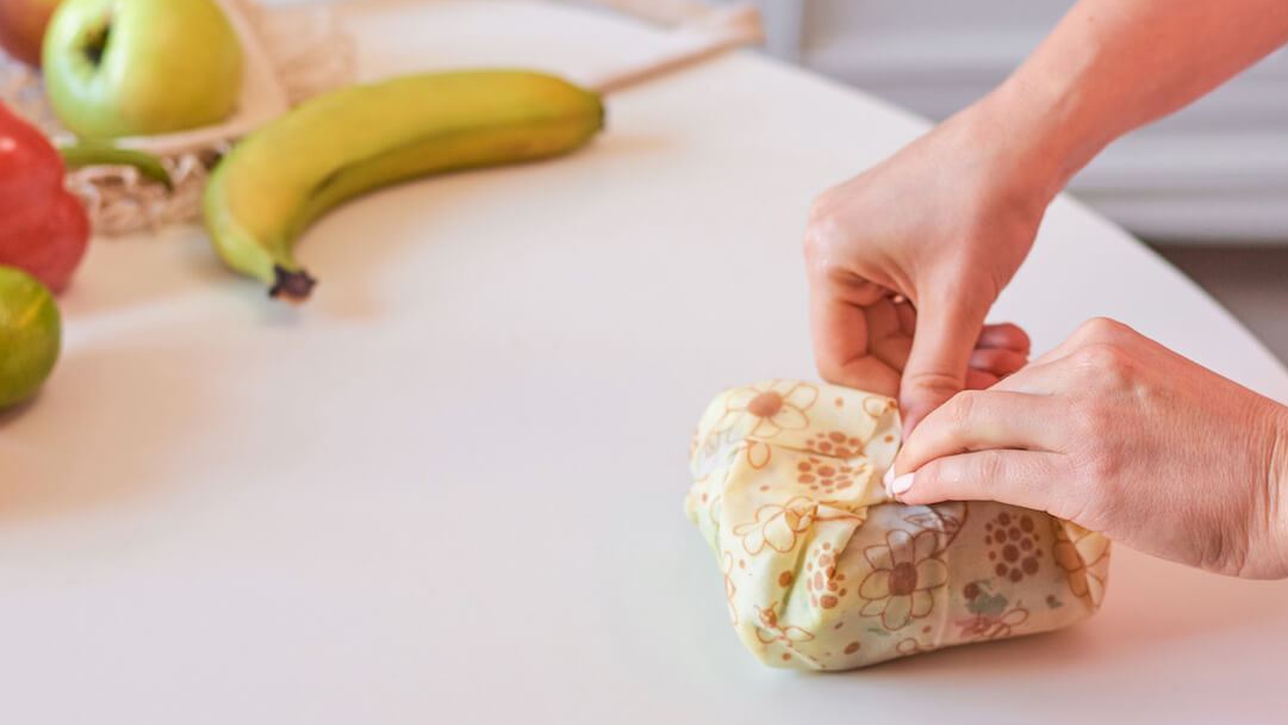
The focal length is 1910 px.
1. distance the point at (542, 556) and the banana at (378, 154)
No need to be exact.
about 286mm
2. Compared with the banana at (378, 154), is the point at (16, 355) closer to the camera? Return a boolean.
true
3. Is the green apple at (141, 56) nearer the camera than the point at (542, 556), or is it the reverse?
the point at (542, 556)
